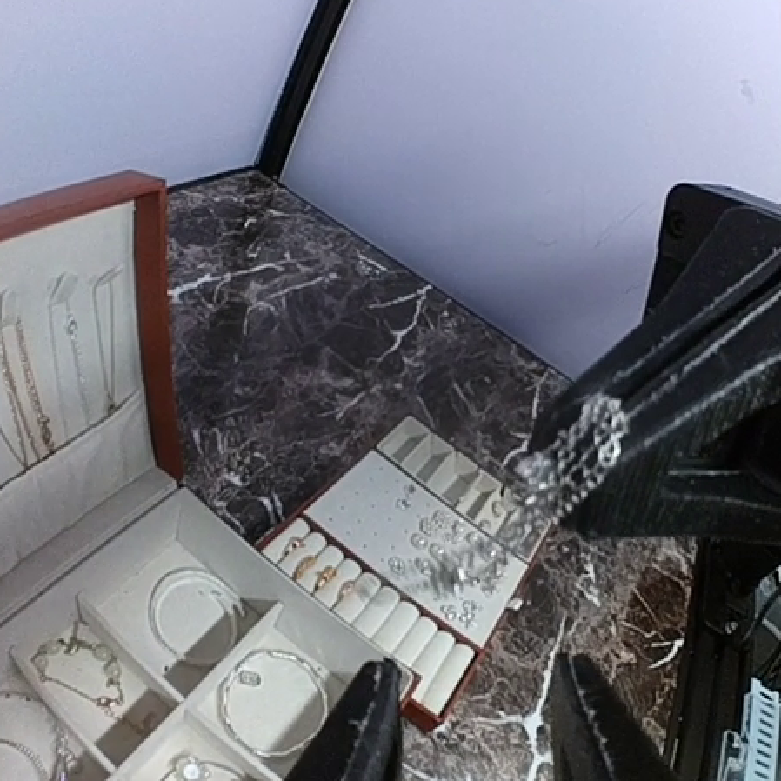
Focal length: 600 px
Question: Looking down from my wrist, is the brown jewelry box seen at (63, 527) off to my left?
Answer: Yes

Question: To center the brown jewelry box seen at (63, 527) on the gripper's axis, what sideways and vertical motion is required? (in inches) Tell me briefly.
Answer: Shift 7.9in to the left and 3.3in down.

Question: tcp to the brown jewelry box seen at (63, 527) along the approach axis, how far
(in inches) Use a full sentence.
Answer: Along the tool axis, the brown jewelry box seen at (63, 527) sits beyond the tool tip by 4.9in.

